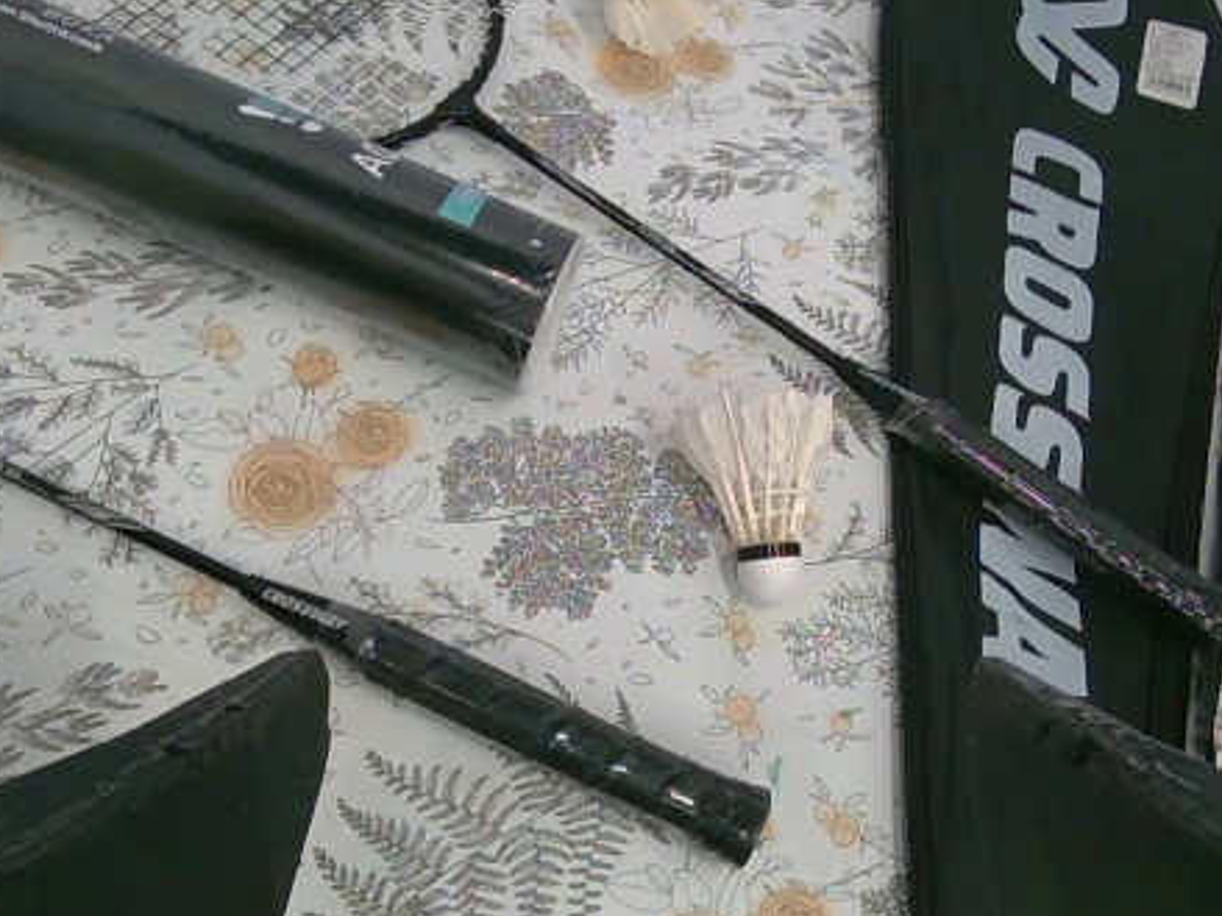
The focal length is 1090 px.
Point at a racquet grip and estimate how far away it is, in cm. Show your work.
Position in the image: (725, 808)
Opposite edges: (365, 635), (762, 830)
Apparent size = √((762 − 365)² + (830 − 635)²) = 442 px
True size ≈ 15.7 cm
Depth = focal length × true size / apparent size = 1090 × 15.7 / 442 = 38.7 cm
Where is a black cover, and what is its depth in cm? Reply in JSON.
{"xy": [1067, 187], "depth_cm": 58.0}
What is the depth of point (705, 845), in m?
0.388
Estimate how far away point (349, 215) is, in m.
0.406
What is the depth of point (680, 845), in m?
0.403
